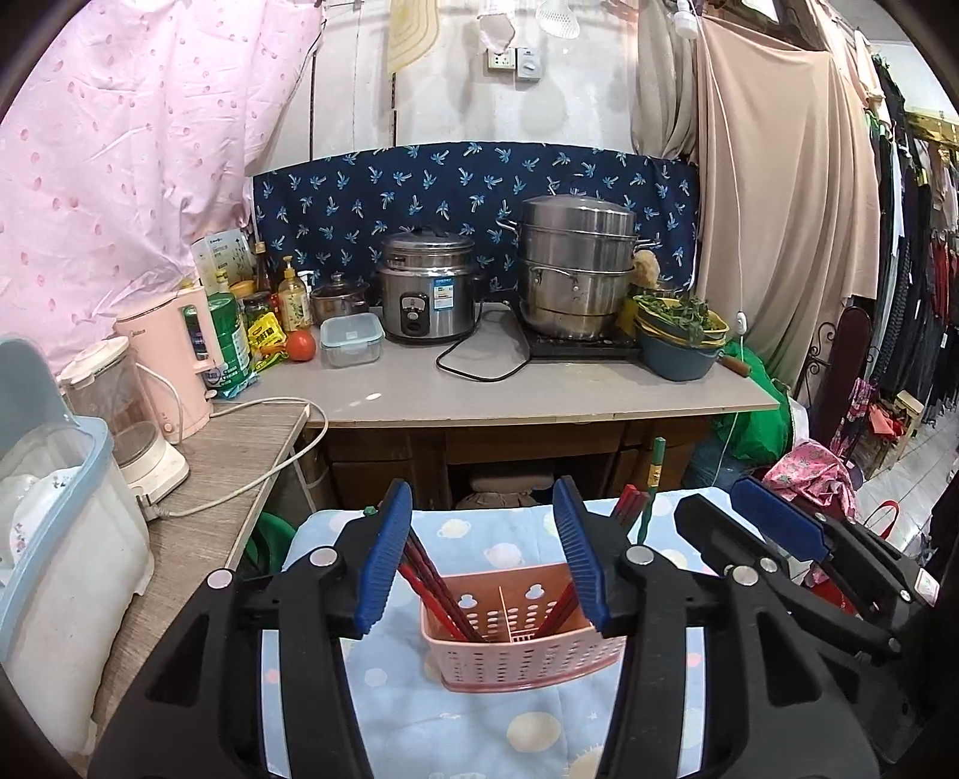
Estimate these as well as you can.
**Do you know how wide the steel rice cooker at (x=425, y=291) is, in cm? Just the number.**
22.7

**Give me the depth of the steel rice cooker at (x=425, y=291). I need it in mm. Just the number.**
823

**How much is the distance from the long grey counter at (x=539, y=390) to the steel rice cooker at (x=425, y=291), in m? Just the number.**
0.346

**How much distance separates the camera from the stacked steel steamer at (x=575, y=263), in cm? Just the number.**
74.0

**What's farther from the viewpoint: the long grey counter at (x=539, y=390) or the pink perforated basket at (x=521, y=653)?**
long grey counter

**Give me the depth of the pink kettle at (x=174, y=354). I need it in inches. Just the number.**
18.2

